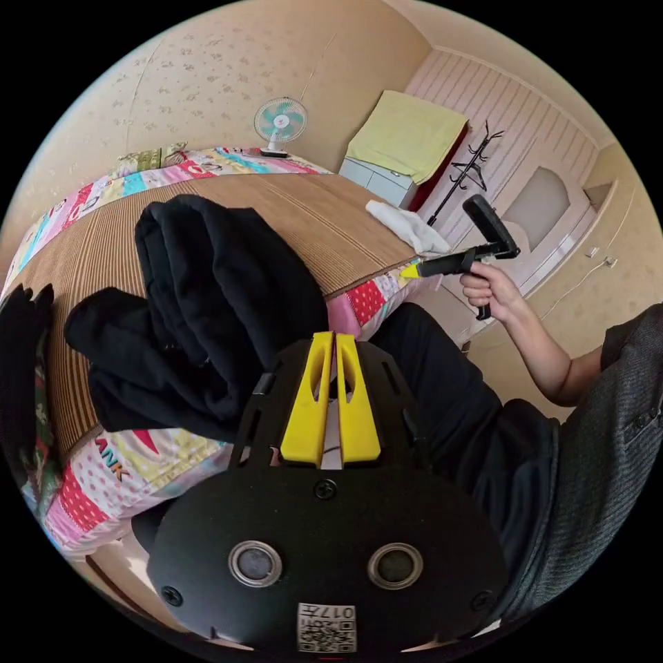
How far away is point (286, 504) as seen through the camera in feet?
0.138

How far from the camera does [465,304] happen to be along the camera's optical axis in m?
2.439

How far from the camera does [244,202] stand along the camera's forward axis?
1.916 feet

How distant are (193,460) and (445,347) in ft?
2.066

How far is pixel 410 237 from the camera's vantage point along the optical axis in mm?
764

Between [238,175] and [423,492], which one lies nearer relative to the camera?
[423,492]

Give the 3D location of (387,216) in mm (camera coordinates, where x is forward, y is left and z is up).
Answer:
(818, -265, 587)

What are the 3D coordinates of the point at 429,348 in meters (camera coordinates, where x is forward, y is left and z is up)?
(0.504, -0.267, -0.030)

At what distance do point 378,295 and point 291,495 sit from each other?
51.6 centimetres

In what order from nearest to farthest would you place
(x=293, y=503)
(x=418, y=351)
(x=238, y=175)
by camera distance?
(x=293, y=503) < (x=418, y=351) < (x=238, y=175)

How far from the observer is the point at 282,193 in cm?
72.3

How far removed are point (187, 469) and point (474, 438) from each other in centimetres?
52.2

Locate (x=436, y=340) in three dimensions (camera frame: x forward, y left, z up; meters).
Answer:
(0.521, -0.302, -0.007)

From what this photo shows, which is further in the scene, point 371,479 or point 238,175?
point 238,175

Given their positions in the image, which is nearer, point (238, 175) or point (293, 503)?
point (293, 503)

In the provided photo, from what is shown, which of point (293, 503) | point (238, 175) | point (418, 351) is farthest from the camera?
point (238, 175)

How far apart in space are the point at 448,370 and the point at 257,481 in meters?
0.525

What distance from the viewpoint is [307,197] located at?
2.535ft

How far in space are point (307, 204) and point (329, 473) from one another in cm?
90.8

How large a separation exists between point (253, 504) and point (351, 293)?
1.514 feet

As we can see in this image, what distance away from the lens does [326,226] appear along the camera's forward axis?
2.114 ft

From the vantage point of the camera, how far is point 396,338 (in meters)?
0.570

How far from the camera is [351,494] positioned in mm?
45
